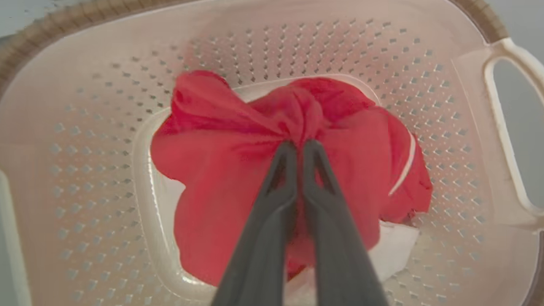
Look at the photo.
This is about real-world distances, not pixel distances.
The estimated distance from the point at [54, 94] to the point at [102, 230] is 0.09 metres.
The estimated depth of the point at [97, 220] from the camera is 0.22 metres.
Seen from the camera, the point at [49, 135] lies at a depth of 0.18 metres.
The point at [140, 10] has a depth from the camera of 0.17 metres.
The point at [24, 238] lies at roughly 0.16 metres from the camera.
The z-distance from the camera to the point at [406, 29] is 0.21 metres.
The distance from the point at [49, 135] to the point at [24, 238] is 0.06 metres.
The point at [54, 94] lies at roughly 0.18 metres from the camera.
